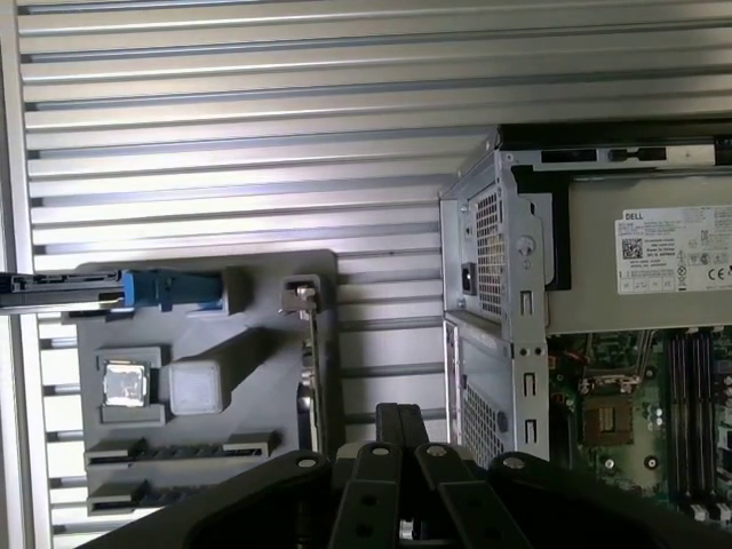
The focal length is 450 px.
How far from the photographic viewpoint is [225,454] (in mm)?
352

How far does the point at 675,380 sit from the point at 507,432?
234 millimetres

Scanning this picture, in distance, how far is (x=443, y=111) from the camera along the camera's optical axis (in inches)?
14.73

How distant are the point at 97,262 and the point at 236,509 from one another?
355 millimetres

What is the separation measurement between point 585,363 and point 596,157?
0.209 m

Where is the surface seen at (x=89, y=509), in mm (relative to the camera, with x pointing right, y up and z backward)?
(-216, -180, -349)

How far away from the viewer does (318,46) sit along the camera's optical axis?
1.222 feet

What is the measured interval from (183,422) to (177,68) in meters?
0.295

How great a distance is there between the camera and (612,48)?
372 mm

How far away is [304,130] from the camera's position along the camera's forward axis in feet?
1.229

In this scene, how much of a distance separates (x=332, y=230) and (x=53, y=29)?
0.941 ft

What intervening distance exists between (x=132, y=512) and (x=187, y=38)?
1.275 feet

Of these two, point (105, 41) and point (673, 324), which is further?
point (105, 41)

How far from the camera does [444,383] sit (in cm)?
37.9

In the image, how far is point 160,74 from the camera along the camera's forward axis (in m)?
0.373

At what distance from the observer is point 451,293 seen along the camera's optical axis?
36.9 centimetres

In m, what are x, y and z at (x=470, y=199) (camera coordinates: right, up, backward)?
(0.075, 0.057, -0.325)

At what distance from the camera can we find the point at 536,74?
37.3 cm

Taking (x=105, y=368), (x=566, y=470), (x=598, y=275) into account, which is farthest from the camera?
(x=105, y=368)

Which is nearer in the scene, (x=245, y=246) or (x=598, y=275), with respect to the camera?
(x=598, y=275)

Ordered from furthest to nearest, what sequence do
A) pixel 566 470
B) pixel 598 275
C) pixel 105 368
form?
pixel 105 368, pixel 598 275, pixel 566 470

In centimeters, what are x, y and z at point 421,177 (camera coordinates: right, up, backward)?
(4.5, 8.4, -37.6)

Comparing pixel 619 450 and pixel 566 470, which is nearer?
pixel 566 470
